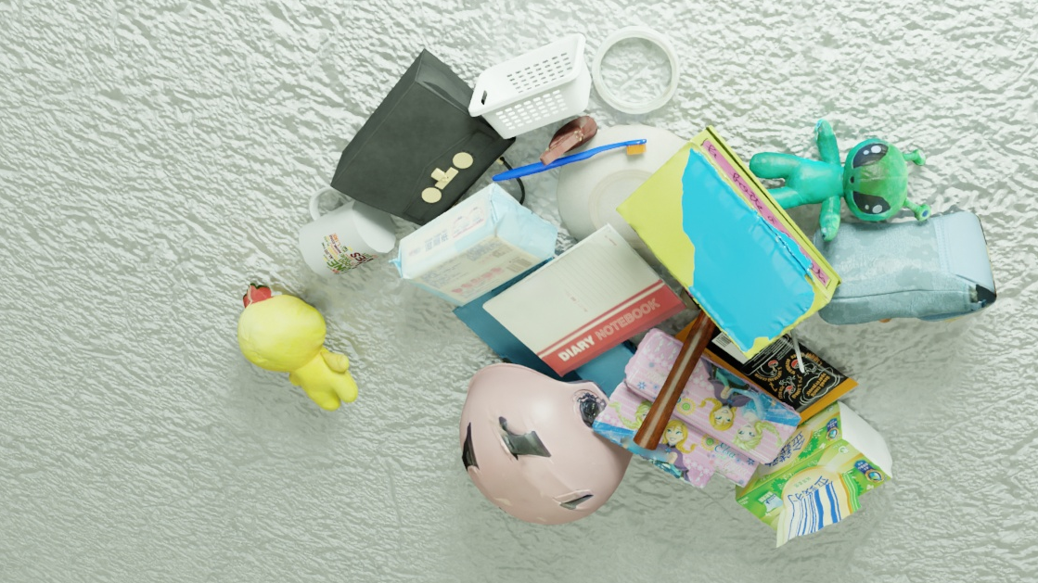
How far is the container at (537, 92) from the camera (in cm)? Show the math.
Endpoints: (470, 115), (588, 67)
Real size ≈ 13.4 cm
Size in pixels = √((588 - 470)² + (115 - 67)²) = 127 px
Focal length ≈ 850 px
Depth = focal length · real size / size in pixels = 850 · 13.4 / 127 = 89.7 cm
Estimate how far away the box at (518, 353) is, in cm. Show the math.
Endpoints: (495, 289), (610, 395)
Real size ≈ 20.8 cm
Size in pixels = √((610 - 495)² + (395 - 289)²) = 156 px
Depth = focal length · real size / size in pixels = 850 · 20.8 / 156 = 113.3 cm
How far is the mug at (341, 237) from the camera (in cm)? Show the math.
Endpoints: (298, 235), (396, 235)
Real size ≈ 12.1 cm
Size in pixels = 396 - 298 = 98 px
Depth = focal length · real size / size in pixels = 850 · 12.1 / 98 = 104.9 cm
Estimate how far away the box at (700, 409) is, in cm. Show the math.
Endpoints: (624, 370), (776, 456)
Real size ≈ 22.4 cm
Size in pixels = √((776 - 624)² + (456 - 370)²) = 175 px
Depth = focal length · real size / size in pixels = 850 · 22.4 / 175 = 108.8 cm
